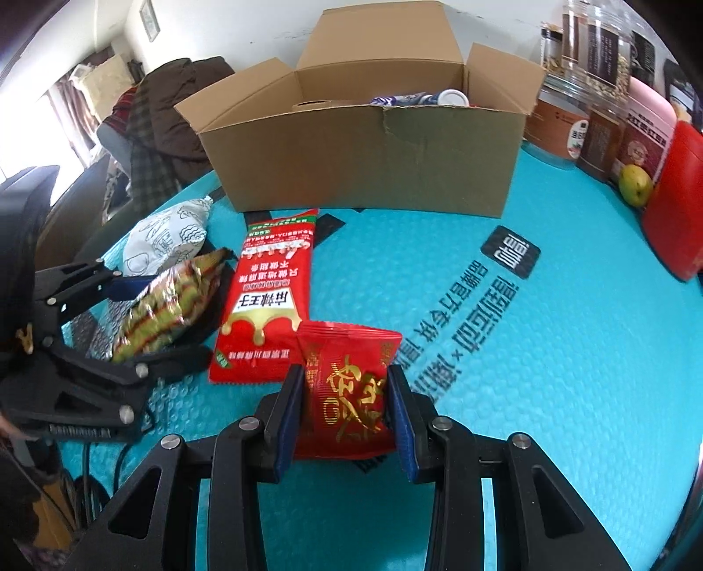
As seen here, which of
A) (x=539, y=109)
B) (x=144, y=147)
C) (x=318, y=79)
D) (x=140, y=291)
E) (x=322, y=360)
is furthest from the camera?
(x=144, y=147)

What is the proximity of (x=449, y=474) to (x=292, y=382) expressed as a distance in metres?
0.065

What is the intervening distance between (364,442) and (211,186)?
305mm

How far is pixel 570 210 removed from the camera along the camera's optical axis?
6.91 inches

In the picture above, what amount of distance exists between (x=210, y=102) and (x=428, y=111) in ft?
0.607

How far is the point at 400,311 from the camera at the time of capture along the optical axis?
0.148 meters

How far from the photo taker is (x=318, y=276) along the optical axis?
0.171 m

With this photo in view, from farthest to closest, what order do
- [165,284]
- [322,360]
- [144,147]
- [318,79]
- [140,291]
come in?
[144,147]
[318,79]
[140,291]
[165,284]
[322,360]

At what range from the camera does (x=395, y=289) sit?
15.7cm

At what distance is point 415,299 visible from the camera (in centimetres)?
15.1

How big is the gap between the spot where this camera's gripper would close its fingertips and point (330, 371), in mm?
26

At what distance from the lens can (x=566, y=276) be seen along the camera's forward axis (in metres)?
0.141

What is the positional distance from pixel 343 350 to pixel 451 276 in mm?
86

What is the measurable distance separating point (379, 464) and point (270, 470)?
0.210 ft

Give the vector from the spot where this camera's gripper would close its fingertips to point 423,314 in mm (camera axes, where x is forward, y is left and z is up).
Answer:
(16, -41, 28)

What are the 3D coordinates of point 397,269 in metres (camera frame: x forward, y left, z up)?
(0.164, -0.032, 0.019)

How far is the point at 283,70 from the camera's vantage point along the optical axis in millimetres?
254

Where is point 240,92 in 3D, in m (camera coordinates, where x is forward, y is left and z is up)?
(0.198, 0.106, 0.210)

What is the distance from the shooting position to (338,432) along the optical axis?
96 millimetres

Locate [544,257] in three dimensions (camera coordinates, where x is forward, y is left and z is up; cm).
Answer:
(15.3, -14.1, 3.0)

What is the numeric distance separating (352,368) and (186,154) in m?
0.771

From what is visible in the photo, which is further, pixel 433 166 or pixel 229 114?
pixel 229 114

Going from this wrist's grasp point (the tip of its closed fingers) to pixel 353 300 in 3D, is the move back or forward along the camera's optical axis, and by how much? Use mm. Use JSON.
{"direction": "forward", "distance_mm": 28}

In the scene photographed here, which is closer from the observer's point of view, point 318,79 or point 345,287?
point 345,287

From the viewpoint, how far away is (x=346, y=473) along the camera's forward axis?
4.17 inches

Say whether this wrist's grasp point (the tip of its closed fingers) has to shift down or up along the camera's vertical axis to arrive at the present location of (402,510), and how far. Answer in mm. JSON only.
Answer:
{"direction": "down", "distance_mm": 57}
